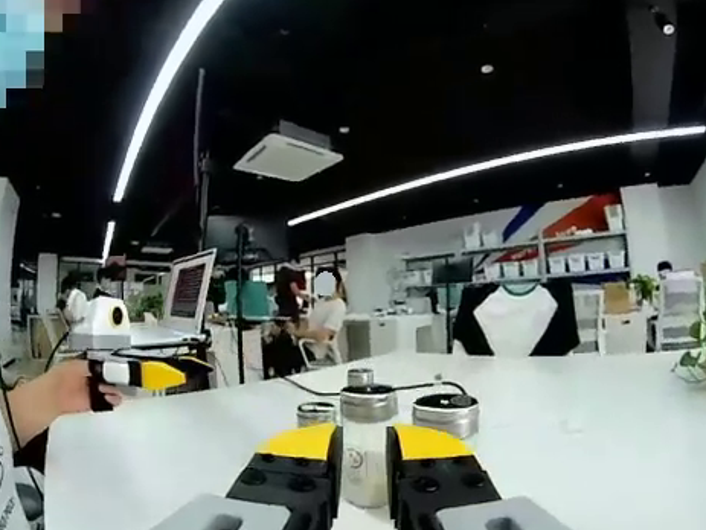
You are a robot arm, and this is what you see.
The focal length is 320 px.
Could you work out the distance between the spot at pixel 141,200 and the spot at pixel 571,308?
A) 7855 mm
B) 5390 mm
B)
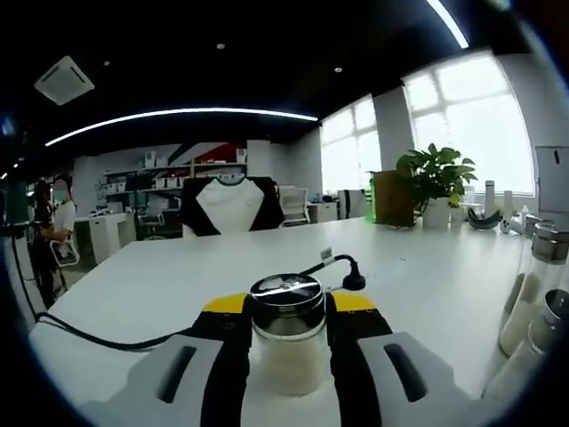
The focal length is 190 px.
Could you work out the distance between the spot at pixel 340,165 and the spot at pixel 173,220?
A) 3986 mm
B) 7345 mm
A)
